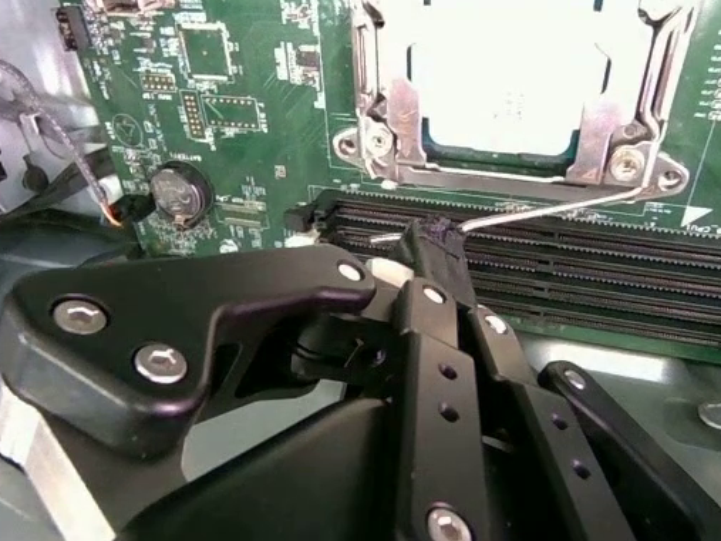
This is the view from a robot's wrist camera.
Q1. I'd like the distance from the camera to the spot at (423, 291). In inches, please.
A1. I'd say 4.7 in.

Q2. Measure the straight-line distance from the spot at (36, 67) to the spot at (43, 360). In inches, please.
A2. My estimate is 7.8 in.

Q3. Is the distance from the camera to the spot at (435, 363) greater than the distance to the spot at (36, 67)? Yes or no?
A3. no

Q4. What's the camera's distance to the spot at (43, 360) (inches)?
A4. 2.6 in, roughly.

